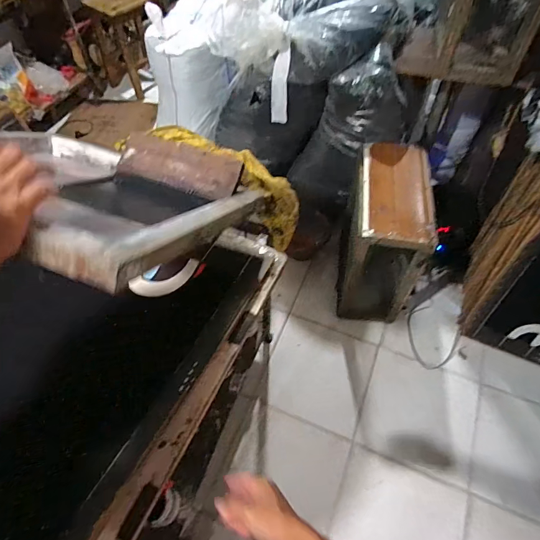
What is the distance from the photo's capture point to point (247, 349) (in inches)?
51.74

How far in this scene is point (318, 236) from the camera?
6.061 feet

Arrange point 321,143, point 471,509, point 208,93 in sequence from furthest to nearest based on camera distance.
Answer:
point 208,93 > point 321,143 > point 471,509

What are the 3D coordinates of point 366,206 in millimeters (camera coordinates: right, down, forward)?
(322, -212, 1232)

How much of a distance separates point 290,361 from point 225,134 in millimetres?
1085

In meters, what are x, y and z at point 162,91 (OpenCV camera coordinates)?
(-0.510, -0.846, 1.758)

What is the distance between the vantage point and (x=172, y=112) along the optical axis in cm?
180.7

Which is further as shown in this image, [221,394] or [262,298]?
[221,394]

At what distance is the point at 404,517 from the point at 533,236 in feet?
3.295

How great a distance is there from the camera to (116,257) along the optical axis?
396 millimetres

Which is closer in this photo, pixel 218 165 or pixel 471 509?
pixel 218 165

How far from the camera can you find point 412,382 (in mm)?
1507

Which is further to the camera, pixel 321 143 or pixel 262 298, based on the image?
pixel 321 143

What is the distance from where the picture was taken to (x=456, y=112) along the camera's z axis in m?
1.815

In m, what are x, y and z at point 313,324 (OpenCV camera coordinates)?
(0.189, 0.239, 1.622)

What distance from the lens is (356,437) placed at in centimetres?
135.6

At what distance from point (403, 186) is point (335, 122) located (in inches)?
16.88

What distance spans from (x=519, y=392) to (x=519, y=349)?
0.199 meters

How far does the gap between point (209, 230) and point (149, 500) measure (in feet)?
1.502

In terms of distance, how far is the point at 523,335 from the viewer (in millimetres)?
1511

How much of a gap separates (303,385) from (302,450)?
10.63 inches

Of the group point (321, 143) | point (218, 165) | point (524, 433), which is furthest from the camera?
point (321, 143)

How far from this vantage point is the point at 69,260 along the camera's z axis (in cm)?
41.3
